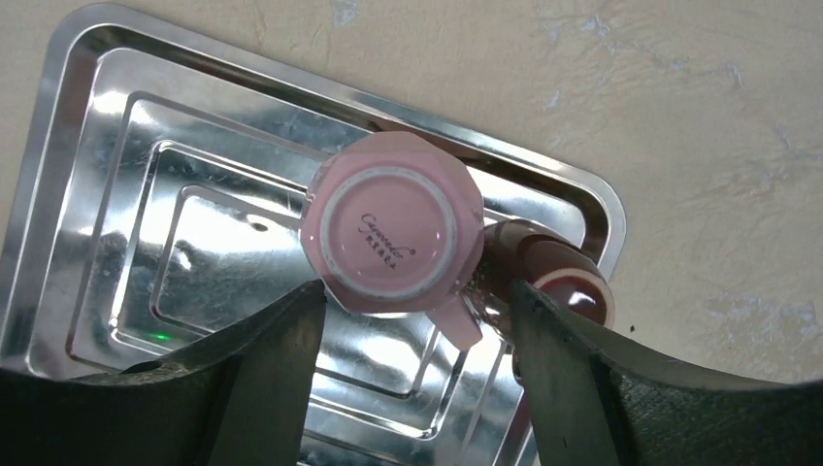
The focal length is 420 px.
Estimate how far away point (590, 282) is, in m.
0.17
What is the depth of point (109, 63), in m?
0.24
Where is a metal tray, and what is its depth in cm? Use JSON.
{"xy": [186, 131], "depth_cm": 25.0}
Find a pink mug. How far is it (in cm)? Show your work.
Location: (392, 213)
Edges: (300, 238), (482, 242)
Span in pixels = sqrt((482 - 300)^2 + (242 - 238)^2) = 182 px
True span: about 6.6 cm
Depth = focal length * true span / span in pixels = 420 * 6.6 / 182 = 15.2 cm
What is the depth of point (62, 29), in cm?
23.4
